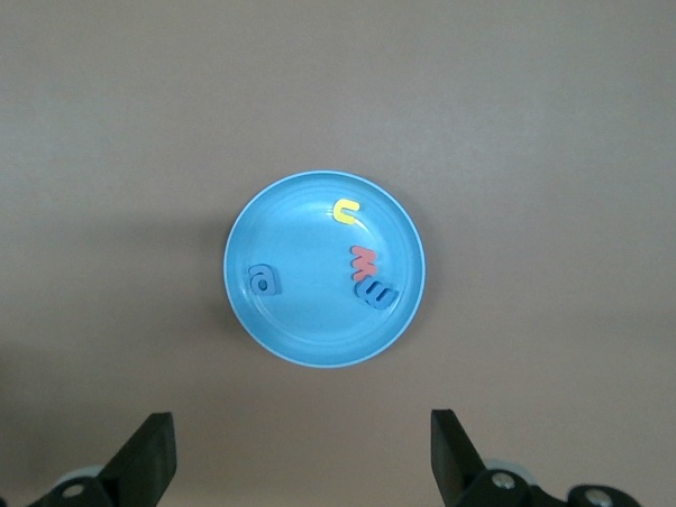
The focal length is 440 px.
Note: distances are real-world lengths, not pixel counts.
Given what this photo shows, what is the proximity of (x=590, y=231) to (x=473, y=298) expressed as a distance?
5.18 inches

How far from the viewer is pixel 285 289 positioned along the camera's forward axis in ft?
1.467

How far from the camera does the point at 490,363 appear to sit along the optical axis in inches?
17.91

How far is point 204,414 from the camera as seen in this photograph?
47.6cm

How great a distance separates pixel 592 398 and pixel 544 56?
0.350m

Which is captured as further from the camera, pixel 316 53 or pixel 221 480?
pixel 221 480

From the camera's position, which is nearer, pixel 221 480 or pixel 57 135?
pixel 57 135

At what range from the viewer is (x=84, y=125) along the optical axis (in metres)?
0.434

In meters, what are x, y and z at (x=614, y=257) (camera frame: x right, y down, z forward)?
(0.276, 0.004, 0.434)

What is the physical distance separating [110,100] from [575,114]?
1.489 feet

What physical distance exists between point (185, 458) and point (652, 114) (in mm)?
599

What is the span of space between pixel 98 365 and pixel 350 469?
30.3 cm

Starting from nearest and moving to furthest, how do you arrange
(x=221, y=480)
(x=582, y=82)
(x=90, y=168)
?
(x=582, y=82)
(x=90, y=168)
(x=221, y=480)

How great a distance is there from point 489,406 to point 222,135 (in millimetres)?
395

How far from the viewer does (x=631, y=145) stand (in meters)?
0.417

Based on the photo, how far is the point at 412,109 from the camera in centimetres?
42.0

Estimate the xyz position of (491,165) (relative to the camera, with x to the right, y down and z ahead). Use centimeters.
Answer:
(14.9, -8.6, 42.5)

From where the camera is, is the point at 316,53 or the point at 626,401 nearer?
the point at 316,53

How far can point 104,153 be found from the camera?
0.437 m

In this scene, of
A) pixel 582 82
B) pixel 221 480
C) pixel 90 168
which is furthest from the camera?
pixel 221 480

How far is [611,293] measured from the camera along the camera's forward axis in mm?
439

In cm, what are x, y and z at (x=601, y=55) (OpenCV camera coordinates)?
(24.5, -18.5, 40.7)

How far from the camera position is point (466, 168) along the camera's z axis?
1.400 feet
